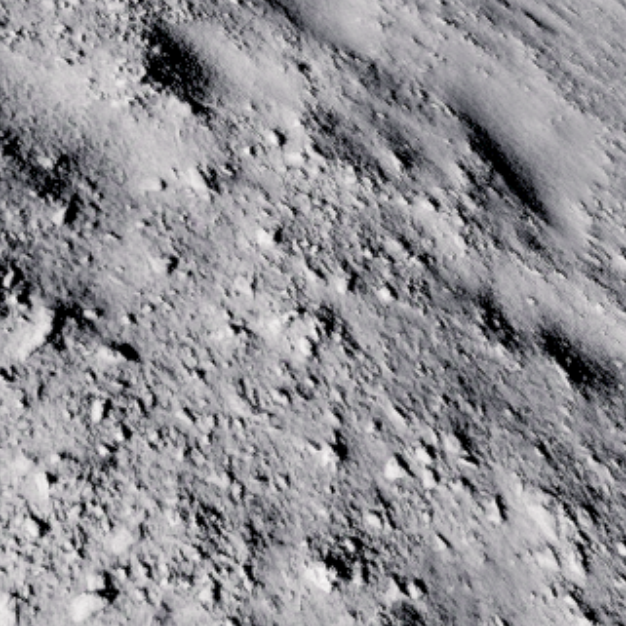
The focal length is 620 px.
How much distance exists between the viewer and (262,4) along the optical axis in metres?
3.59

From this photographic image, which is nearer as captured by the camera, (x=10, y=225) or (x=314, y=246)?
(x=10, y=225)

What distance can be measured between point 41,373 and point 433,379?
4.41 feet

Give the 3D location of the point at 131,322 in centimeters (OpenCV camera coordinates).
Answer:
(-57, 2, 205)

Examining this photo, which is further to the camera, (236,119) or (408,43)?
(408,43)

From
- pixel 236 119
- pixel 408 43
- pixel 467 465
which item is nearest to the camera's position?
pixel 467 465

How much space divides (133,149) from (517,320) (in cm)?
182

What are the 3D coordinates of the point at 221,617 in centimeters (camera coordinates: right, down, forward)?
(-22, 73, 168)

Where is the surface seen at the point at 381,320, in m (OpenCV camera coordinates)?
(0.28, 0.02, 2.48)

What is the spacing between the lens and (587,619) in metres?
2.07

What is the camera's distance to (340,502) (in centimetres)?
197

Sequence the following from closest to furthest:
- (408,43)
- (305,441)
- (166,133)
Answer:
1. (305,441)
2. (166,133)
3. (408,43)

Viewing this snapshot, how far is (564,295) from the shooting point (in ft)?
10.0

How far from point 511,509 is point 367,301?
903mm

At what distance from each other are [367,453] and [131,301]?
0.91 m

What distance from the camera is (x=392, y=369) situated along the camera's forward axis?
7.73 ft

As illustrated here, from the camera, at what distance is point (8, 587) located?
5.09 feet

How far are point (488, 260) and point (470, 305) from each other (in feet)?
1.18

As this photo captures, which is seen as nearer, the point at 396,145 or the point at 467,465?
the point at 467,465

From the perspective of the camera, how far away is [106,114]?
2.56 meters

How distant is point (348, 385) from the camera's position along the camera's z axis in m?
2.23

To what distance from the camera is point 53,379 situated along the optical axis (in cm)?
185

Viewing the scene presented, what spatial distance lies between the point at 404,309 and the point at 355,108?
1.35 meters
